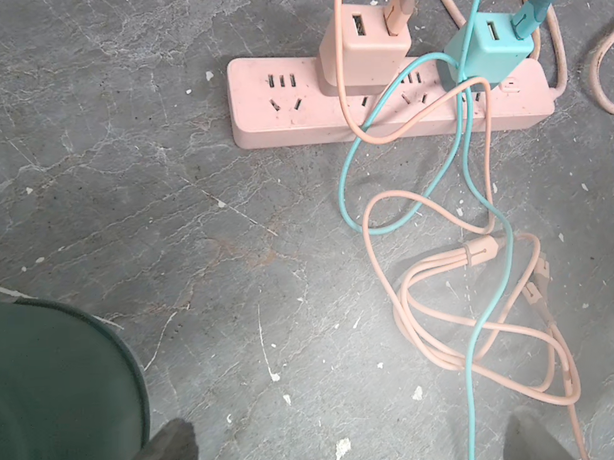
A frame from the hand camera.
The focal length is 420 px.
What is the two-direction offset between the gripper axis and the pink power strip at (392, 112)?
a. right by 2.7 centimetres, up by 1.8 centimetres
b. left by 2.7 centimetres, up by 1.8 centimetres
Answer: a
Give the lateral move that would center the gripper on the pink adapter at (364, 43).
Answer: Right by 0.8 centimetres.
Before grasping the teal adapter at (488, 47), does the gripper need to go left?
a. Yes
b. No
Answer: b
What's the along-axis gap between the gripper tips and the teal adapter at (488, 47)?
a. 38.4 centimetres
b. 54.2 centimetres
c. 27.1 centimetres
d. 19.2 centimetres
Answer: d
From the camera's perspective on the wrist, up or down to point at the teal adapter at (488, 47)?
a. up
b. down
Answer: a
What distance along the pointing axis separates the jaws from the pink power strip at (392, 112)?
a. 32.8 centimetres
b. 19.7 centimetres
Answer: b
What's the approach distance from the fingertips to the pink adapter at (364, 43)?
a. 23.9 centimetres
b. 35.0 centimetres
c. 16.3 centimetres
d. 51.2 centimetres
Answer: c
